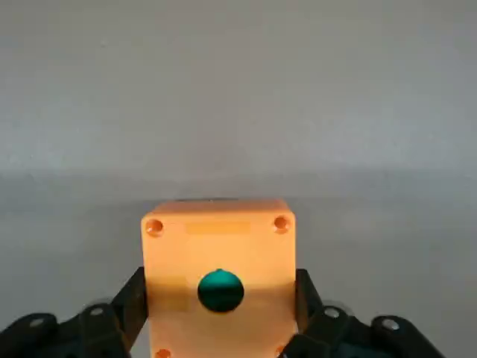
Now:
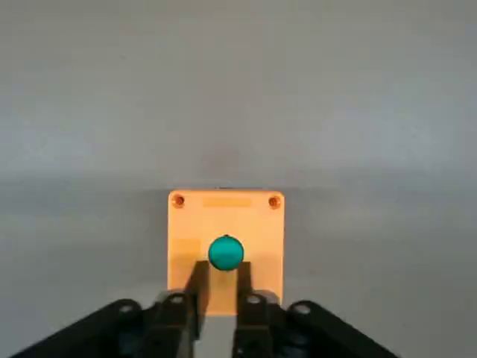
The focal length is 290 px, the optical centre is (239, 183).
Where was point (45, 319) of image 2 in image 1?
out of view
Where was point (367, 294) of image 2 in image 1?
hidden
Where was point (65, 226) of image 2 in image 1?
[29, 246]
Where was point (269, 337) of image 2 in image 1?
on the gripper
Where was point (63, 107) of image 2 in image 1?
[28, 103]
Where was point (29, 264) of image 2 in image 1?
out of view
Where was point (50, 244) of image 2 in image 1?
[9, 268]
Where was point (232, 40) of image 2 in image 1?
[230, 31]
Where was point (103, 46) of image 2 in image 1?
[77, 33]
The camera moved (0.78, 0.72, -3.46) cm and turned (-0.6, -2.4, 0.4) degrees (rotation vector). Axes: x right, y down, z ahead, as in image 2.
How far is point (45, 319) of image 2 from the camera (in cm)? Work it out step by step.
Match in image 1: out of view, so can't triangulate
Estimated depth: about 24.8 cm
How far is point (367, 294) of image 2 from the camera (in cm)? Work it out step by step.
Match in image 1: hidden, so can't triangulate
Estimated depth: about 25.9 cm
